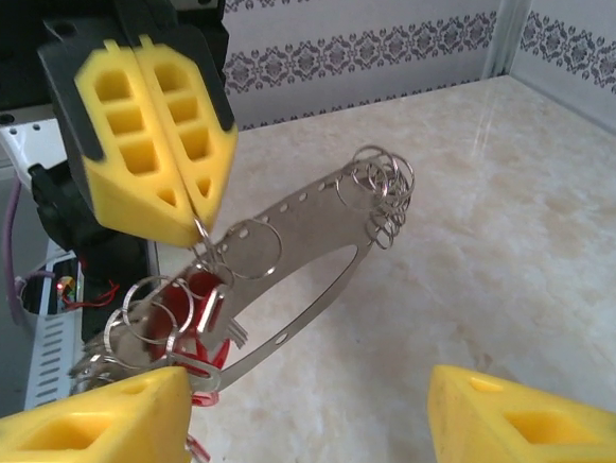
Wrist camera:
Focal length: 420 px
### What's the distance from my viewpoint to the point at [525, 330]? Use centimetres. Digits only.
40.7

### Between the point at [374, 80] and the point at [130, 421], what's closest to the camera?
point at [130, 421]

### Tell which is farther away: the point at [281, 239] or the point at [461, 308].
point at [461, 308]

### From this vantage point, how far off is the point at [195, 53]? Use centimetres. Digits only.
14.1

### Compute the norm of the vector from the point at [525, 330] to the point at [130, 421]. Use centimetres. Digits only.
42.2

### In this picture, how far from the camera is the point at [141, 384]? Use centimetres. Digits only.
8.1

